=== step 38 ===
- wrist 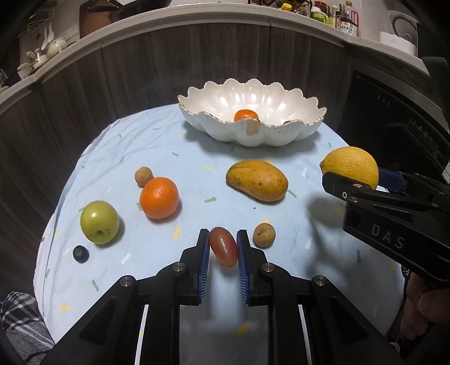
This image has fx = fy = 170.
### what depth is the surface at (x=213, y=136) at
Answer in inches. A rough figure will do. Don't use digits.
Ten inches

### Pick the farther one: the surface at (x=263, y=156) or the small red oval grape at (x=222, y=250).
The surface at (x=263, y=156)

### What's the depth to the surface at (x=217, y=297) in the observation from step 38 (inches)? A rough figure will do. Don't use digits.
Five inches

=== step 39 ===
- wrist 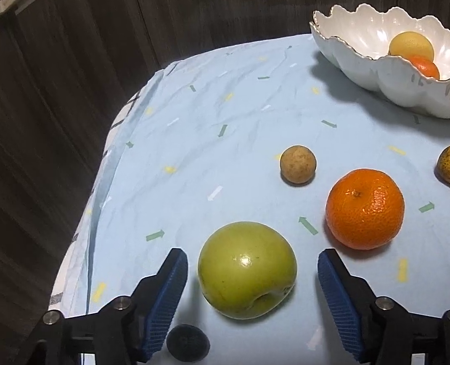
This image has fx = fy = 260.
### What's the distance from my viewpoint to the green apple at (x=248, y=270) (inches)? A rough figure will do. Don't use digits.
Four inches

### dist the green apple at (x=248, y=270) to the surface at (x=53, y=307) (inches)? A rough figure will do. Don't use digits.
Six inches

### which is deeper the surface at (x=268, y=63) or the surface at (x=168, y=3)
The surface at (x=168, y=3)

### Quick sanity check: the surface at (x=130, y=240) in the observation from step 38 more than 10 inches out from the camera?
No

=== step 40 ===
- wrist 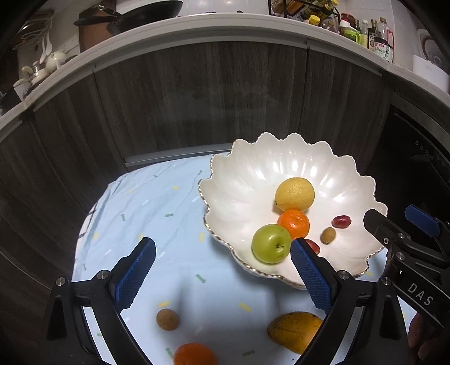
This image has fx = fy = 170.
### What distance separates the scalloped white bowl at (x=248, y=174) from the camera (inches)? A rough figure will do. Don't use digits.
Twelve inches

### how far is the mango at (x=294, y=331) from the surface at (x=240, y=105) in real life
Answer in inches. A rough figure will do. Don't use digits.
Nineteen inches

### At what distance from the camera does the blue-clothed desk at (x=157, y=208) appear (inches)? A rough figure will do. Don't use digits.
Eleven inches

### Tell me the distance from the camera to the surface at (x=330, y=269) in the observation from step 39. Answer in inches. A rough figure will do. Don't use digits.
Four inches

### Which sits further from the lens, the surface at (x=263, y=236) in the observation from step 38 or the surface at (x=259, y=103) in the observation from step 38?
The surface at (x=259, y=103) in the observation from step 38

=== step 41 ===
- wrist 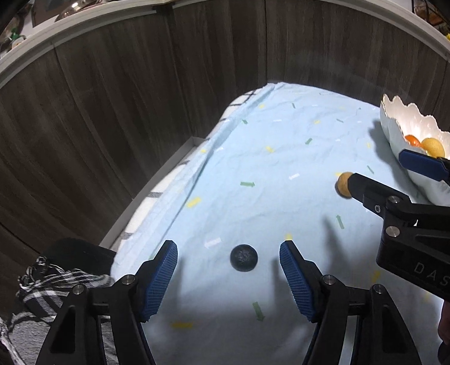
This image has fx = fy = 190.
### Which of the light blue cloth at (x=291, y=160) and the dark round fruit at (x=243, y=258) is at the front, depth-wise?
The dark round fruit

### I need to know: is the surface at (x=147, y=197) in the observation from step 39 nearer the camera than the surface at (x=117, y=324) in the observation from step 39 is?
No

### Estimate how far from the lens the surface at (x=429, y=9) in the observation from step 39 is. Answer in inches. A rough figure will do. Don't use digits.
Fifteen inches

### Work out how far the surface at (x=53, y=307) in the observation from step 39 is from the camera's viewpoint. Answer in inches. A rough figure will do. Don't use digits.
Six inches

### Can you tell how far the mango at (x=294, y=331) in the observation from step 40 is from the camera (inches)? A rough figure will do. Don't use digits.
Five inches

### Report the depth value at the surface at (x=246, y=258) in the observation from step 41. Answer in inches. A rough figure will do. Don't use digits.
Five inches

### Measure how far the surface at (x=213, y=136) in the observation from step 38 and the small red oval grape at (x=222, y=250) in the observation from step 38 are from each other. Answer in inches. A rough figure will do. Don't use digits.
Seven inches

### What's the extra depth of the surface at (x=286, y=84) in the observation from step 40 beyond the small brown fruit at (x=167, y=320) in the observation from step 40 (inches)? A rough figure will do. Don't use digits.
Ten inches

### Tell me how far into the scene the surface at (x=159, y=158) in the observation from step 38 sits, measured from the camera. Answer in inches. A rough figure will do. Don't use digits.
Ten inches

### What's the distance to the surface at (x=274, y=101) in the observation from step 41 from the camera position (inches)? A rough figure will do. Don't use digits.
Twelve inches

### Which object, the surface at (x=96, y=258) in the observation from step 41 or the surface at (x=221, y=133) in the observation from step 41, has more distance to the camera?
The surface at (x=221, y=133) in the observation from step 41

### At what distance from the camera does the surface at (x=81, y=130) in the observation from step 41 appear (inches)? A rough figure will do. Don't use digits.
Sixteen inches

